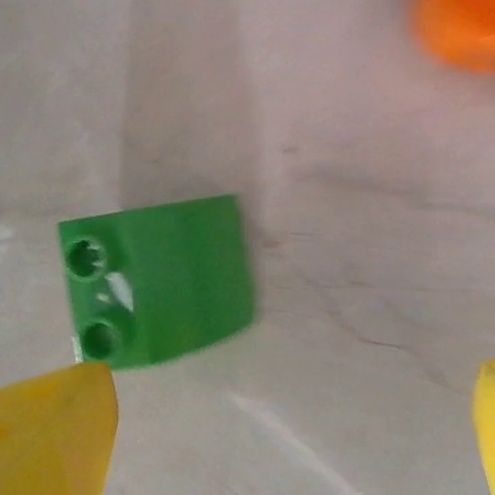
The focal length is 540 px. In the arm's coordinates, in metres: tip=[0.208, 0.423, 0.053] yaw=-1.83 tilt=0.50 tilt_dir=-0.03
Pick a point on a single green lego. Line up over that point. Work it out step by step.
Single green lego: at (157, 281)
Going straight down, the gripper lands at: (310, 337)
Error right in the picture ~ -0.029 m
Error up in the picture ~ 0.016 m
Picture right, in the arm's axes = (cos(yaw), sin(yaw)) = (cos(-1.83), sin(-1.83)) = (-0.256, -0.967)
Picture up, in the arm's axes = (-sin(yaw), cos(yaw)) = (0.967, -0.256)
Move = error right * picture right + error up * picture up = -0.029 * (-0.256, -0.967) + 0.016 * (0.967, -0.256) = (0.023, 0.024) m
Goal = tip + move = (0.208, 0.423) + (0.023, 0.024) = (0.231, 0.447) m
Distance to move = sqrt(0.023**2 + 0.024**2) = 0.033 m
Already lined up (within 0.02 m)? 0.033 >= 0.02, so no
